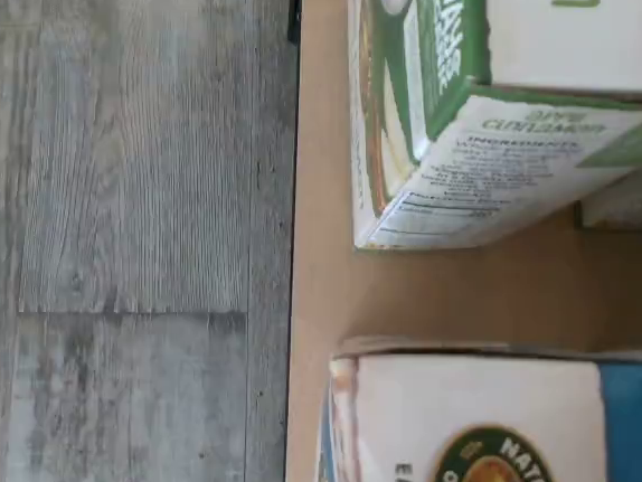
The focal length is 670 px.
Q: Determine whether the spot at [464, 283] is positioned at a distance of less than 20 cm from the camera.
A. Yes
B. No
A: B
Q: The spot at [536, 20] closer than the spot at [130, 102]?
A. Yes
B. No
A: A
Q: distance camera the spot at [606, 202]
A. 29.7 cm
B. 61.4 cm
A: A
